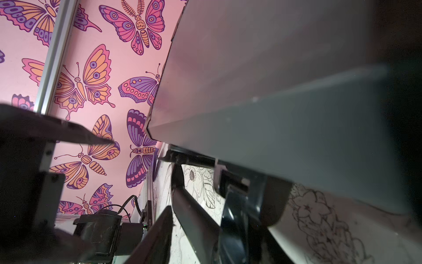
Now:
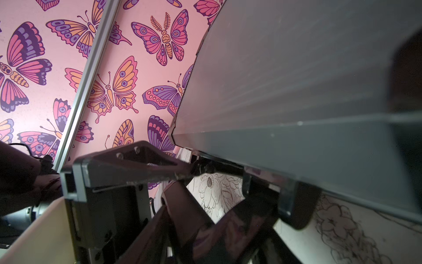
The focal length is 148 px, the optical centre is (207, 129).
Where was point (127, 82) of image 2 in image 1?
[100, 73]
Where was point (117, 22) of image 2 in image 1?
[81, 4]
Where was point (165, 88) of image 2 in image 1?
[143, 79]
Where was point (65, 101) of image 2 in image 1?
[26, 97]
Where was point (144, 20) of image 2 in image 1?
[114, 4]
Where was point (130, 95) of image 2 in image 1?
[105, 88]
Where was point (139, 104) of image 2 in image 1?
[115, 98]
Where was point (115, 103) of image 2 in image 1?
[88, 97]
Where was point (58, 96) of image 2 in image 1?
[16, 91]
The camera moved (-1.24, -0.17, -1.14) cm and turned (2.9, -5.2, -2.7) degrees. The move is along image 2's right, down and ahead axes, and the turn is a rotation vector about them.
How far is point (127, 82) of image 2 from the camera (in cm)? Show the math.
Same point in image 1: (100, 73)
Lens distortion: small
Corrected for the turn = (100, 73) rotated by (-2.9, 5.2, 2.7) degrees = (123, 80)
Shift in x = 123 − 127 = -4 px, too small to triangulate
Depth by eye ≈ 58.2 cm
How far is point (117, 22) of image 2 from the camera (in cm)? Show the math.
Same point in image 1: (81, 4)
Lens distortion: small, but non-square pixels can throw off triangulation
Depth by eye ≈ 53.2 cm
